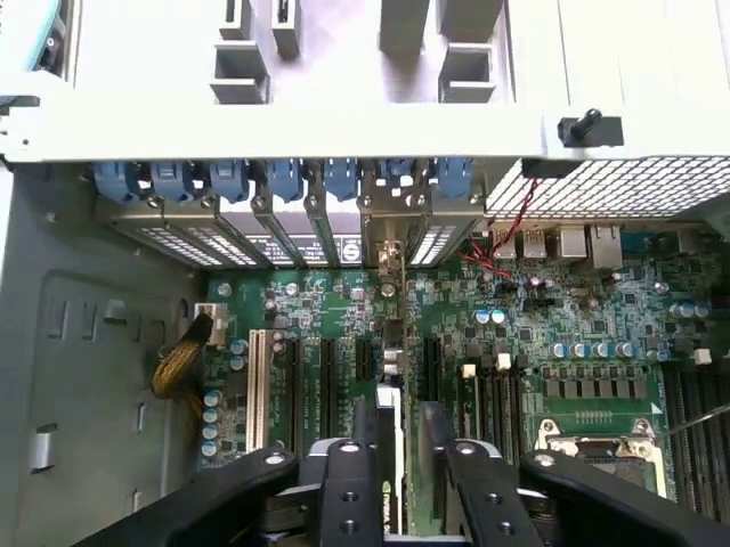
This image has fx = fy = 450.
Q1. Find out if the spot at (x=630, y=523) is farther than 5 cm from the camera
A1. yes

